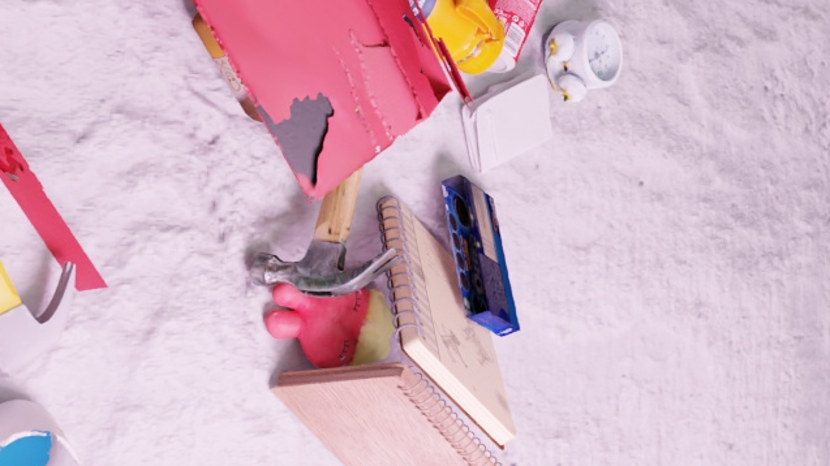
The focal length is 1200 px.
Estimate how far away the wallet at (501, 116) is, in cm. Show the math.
Edge pixels: (464, 137), (550, 108)
True size ≈ 9.7 cm
Size in pixels = √((550 − 464)² + (137 − 108)²) = 91 px
Depth = focal length × true size / size in pixels = 1200 × 9.7 / 91 = 127.9 cm
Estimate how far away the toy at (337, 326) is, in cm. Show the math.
Edge pixels: (265, 323), (394, 327)
True size ≈ 12.2 cm
Size in pixels = √((394 − 265)² + (327 − 323)²) = 129 px
Depth = focal length × true size / size in pixels = 1200 × 12.2 / 129 = 113.5 cm
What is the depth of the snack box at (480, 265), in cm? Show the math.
Edge pixels: (463, 176), (495, 334)
True size ≈ 16.2 cm
Size in pixels = √((495 − 463)² + (334 − 176)²) = 161 px
Depth = focal length × true size / size in pixels = 1200 × 16.2 / 161 = 120.7 cm
